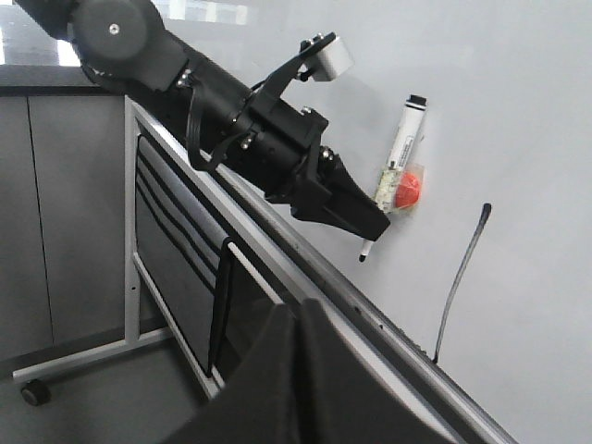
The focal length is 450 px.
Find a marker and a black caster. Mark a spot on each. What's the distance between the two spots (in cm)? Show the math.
Marker: pixel (413, 110), depth: about 33.9 cm
Black caster: pixel (35, 393), depth: about 114.3 cm
Gap across the image: about 91.5 cm
Depth gap = 114.3 - 33.9 = 80.4 cm
Distance = sqrt(gap across the image^2 + depth gap^2) = sqrt(91.5^2 + 80.4^2) = 121.8 cm
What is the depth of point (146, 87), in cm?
29.3
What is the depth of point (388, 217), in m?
0.380
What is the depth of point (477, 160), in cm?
30.4
